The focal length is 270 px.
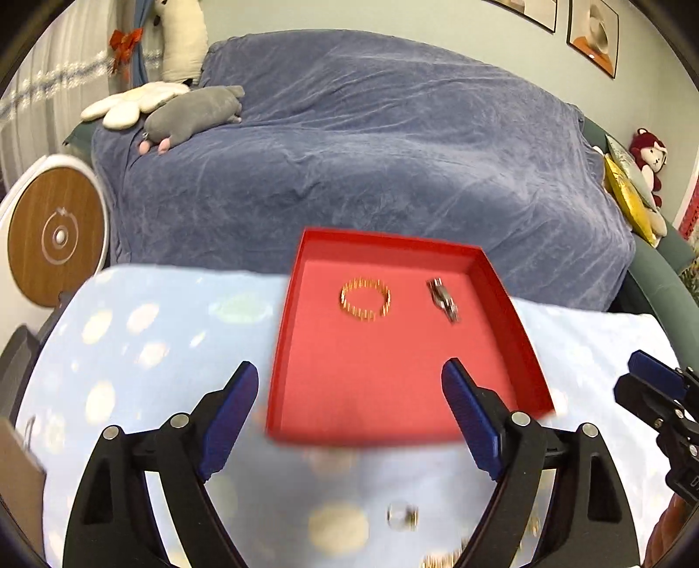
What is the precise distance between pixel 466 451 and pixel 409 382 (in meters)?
0.088

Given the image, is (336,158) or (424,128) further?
(424,128)

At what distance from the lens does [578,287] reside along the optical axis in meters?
0.763

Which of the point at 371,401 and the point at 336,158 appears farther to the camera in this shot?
the point at 336,158

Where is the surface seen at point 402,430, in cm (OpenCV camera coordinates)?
(4.4, 11.8, 21.0)

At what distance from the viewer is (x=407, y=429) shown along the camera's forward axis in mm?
211

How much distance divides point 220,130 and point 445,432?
1.069 meters

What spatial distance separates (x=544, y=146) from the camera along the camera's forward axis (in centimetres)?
87.9

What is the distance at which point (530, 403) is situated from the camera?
0.208 m

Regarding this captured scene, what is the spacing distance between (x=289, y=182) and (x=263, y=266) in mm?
280

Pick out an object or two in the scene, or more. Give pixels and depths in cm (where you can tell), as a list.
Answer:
- red tray [520,332]: 24.4 cm
- light blue patterned cloth [144,350]: 22.5 cm
- blue throw [371,144]: 75.1 cm
- silver watch [444,301]: 31.6 cm
- ring [403,518]
- gold bangle [365,299]

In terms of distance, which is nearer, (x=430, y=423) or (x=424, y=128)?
(x=430, y=423)

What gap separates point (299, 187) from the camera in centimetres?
68.1

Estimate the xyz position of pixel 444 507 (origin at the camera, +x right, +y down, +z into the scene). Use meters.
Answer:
(0.076, 0.174, 0.160)

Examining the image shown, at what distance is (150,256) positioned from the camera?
783 mm

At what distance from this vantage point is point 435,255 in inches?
13.66

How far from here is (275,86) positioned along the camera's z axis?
91.1 cm

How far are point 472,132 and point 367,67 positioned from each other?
1.640 feet
